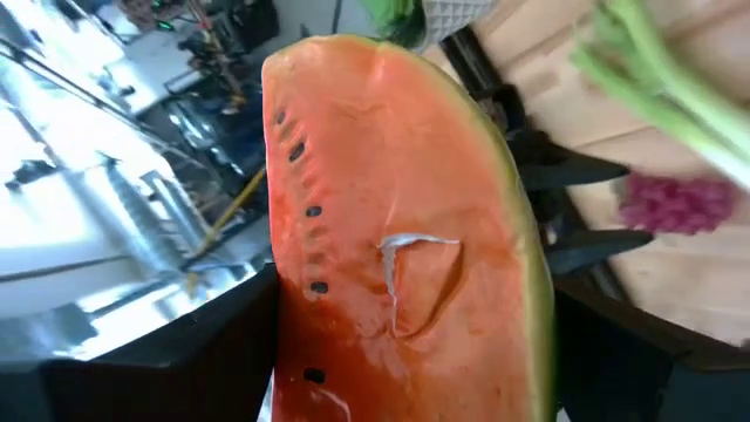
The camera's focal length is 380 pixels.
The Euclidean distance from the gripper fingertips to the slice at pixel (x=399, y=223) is 3.2 centimeters.
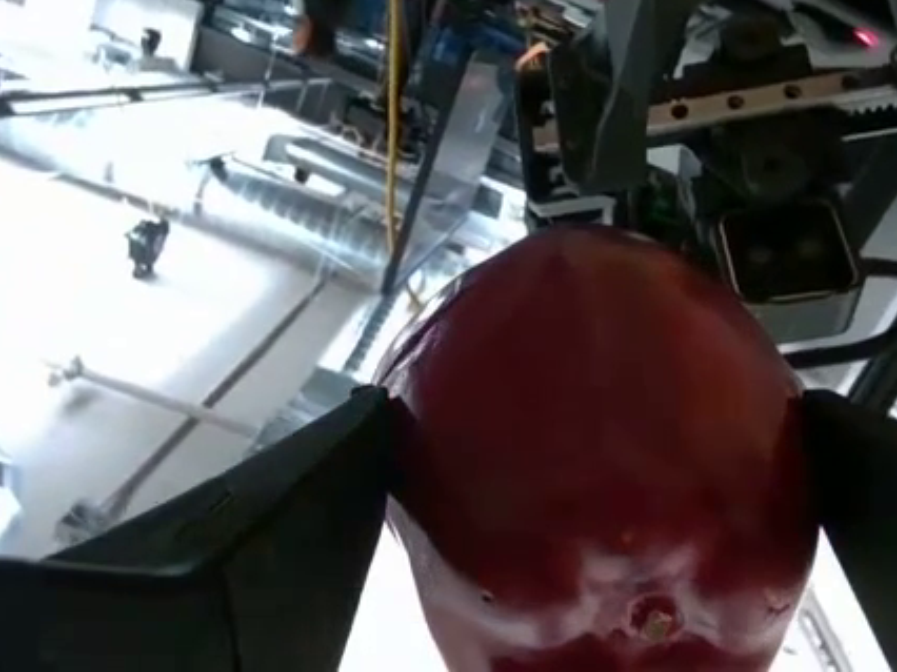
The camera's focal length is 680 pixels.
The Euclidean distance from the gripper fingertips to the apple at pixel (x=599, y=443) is 2.0 centimeters.
